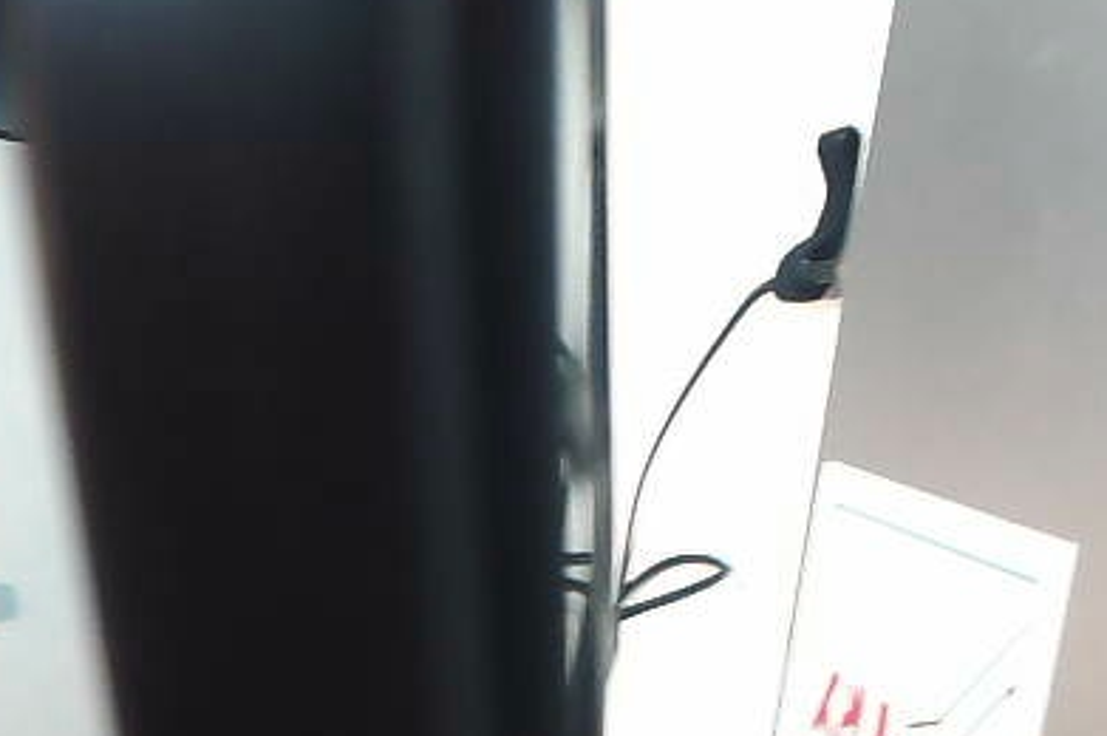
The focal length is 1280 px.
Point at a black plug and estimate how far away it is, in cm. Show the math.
Position in the image: (805, 273)
Endpoints: (798, 302), (855, 127)
Apparent span = √((855 − 798)² + (302 − 127)²) = 184 px
Actual span ≈ 4.8 cm
Distance = focal length × actual span ÷ apparent span = 1280 × 4.8 ÷ 184 = 33.4 cm
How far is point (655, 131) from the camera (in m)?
0.51
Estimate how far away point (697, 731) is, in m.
0.40
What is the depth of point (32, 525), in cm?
220.3
